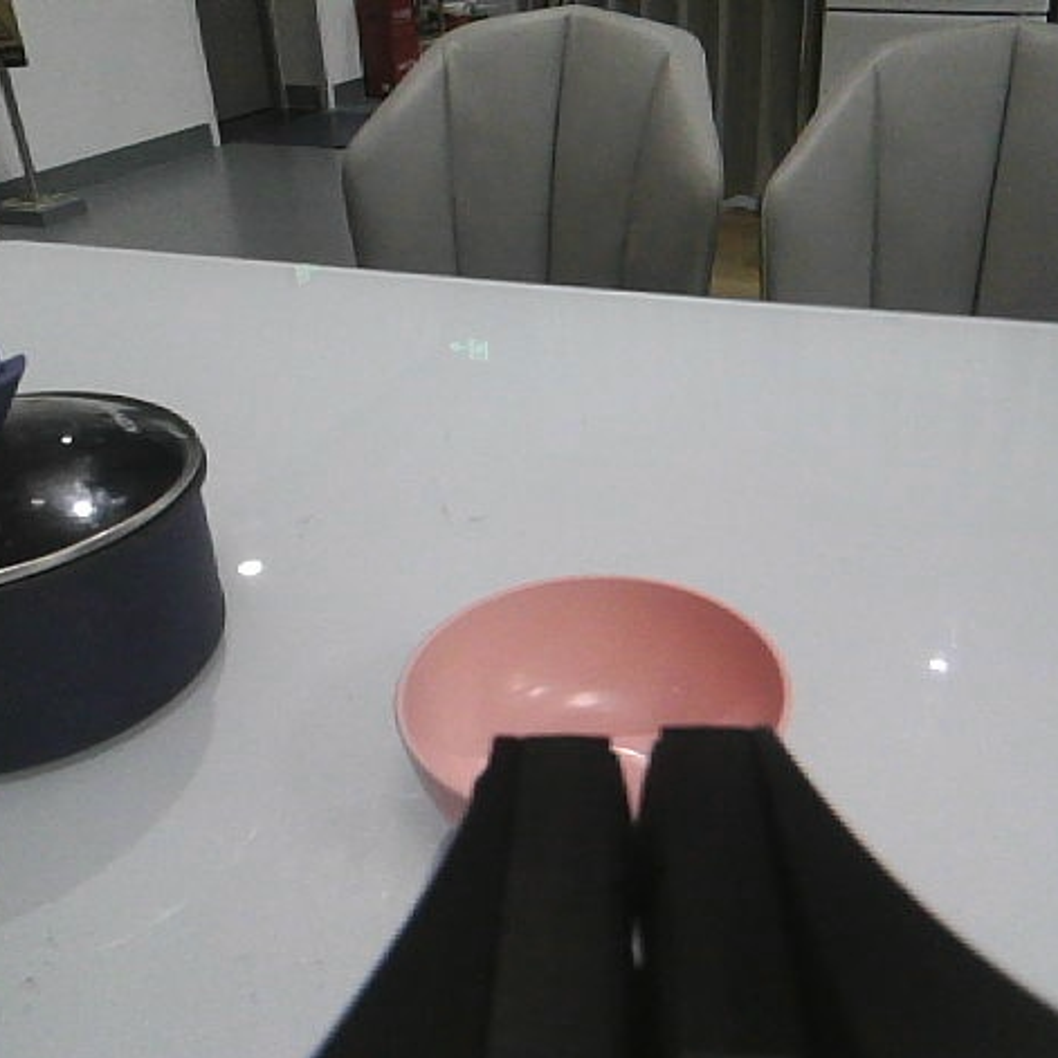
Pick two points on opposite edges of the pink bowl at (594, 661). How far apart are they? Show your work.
Real size: about 13.6 cm
Opposite edges: (395, 705), (787, 681)
Size in the image = sqrt((787 - 395)^2 + (705 - 681)^2) = 393 px
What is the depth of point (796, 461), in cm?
65.8
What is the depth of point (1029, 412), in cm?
71.3
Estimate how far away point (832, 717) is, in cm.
45.3
